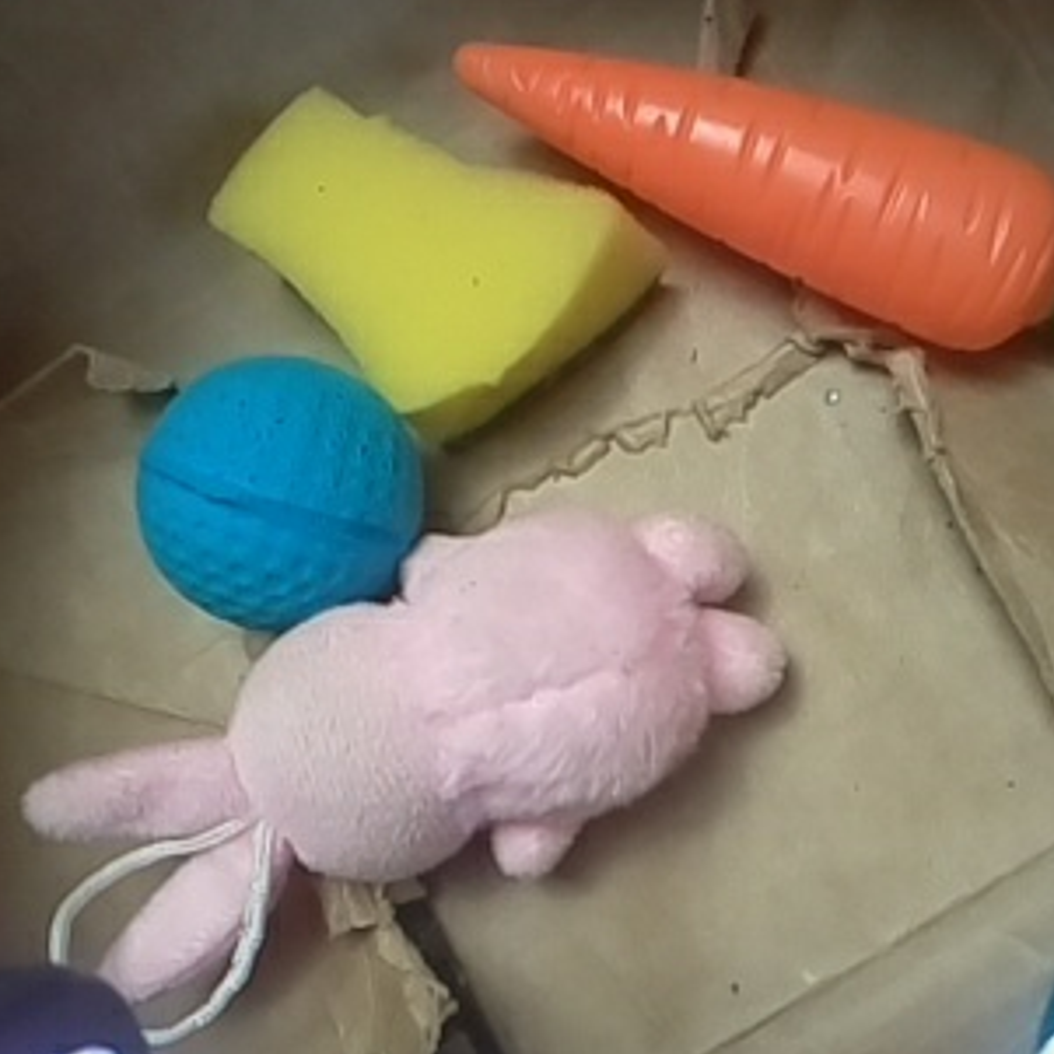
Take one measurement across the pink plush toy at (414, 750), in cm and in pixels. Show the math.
Real span ≈ 10.4 cm
Edge pixels: (125, 930), (738, 550)
Span in the image = √((738 − 125)² + (930 − 550)²) = 721 px
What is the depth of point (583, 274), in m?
0.169
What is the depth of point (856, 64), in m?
0.188
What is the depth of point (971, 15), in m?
0.186
